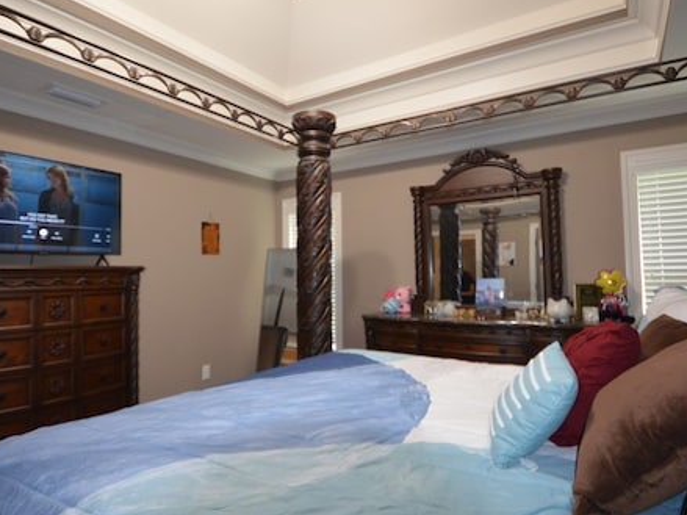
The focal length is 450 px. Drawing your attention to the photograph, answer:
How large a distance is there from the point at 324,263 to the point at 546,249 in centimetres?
200

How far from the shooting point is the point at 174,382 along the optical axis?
3.86 meters

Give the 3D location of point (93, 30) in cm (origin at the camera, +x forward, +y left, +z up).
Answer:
(251, 146, 132)

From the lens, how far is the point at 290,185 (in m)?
5.04

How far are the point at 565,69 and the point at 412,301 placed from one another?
2.10 m

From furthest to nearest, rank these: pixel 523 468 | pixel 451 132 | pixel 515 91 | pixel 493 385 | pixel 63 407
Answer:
pixel 451 132 > pixel 515 91 > pixel 63 407 > pixel 493 385 > pixel 523 468

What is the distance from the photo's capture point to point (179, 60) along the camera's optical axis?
9.66 ft

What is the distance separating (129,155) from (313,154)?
1.90m

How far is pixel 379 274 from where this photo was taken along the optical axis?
14.6 feet

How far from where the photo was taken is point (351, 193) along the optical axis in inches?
182

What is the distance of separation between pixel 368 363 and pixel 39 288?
76.2 inches

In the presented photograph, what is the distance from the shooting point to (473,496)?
95 centimetres

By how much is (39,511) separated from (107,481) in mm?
130

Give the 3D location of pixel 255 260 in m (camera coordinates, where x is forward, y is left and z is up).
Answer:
(4.80, 0.96, -0.03)

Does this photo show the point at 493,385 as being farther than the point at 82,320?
No

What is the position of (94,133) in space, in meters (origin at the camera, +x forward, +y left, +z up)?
(3.32, 1.92, 0.95)

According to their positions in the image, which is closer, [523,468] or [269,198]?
[523,468]

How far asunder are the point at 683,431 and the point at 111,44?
3127 millimetres

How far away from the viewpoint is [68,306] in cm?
266

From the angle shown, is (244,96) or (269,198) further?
(269,198)

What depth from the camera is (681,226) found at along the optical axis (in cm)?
329

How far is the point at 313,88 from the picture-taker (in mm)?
3739

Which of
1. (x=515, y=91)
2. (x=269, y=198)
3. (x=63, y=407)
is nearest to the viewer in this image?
(x=63, y=407)
